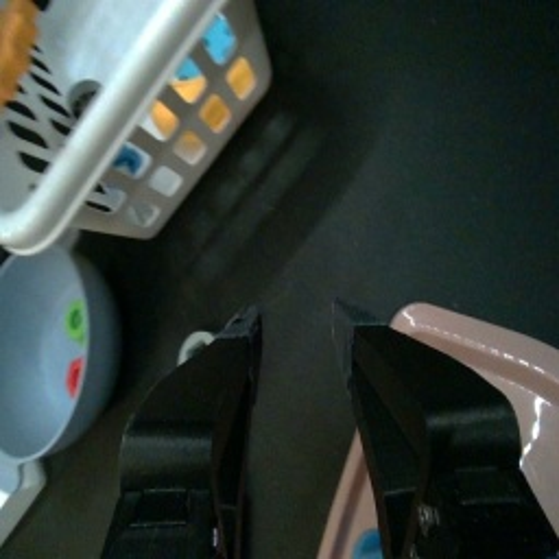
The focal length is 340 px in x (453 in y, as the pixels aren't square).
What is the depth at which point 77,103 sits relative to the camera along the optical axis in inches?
11.66

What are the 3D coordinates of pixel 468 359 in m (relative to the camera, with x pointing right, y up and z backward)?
(0.101, -0.032, -0.182)

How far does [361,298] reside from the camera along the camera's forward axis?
0.695 ft

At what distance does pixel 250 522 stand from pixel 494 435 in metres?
0.202

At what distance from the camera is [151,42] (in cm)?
15.7

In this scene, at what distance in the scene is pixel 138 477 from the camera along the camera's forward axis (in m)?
0.060

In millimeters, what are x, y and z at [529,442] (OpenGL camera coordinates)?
(124, -60, -168)

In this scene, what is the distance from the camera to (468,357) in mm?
182

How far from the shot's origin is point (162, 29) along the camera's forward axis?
0.156 m

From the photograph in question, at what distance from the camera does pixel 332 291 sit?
220 mm

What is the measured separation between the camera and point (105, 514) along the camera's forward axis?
278 millimetres

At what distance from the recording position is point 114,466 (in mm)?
279

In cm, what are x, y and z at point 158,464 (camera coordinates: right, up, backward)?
(-2.1, -2.4, -6.0)
